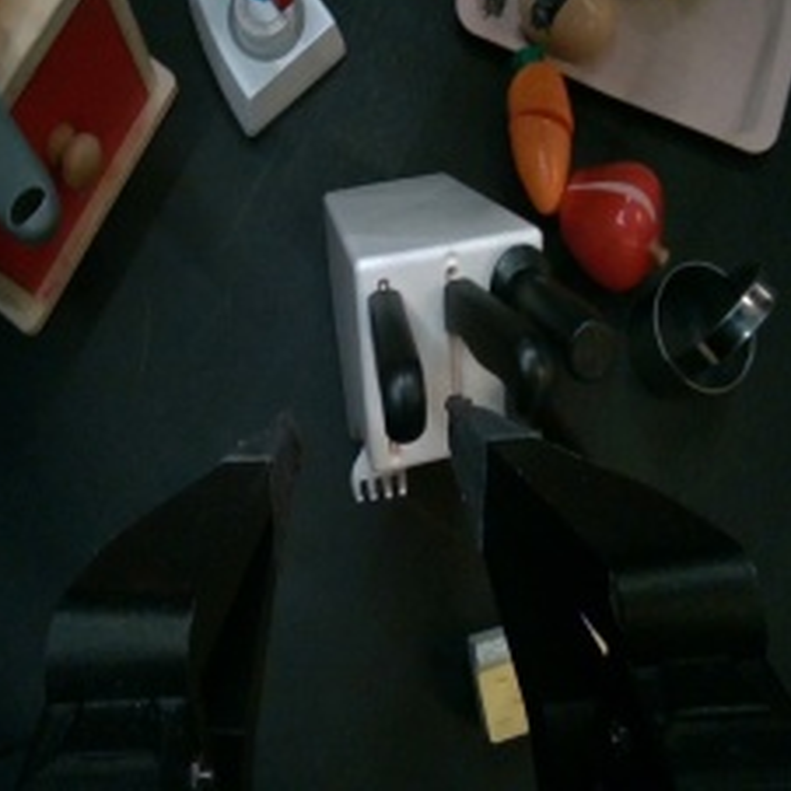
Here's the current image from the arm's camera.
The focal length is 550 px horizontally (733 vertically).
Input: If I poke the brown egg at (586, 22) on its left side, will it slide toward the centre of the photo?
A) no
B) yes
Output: A)
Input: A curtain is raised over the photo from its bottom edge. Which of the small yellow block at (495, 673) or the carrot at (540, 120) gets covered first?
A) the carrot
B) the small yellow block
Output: B)
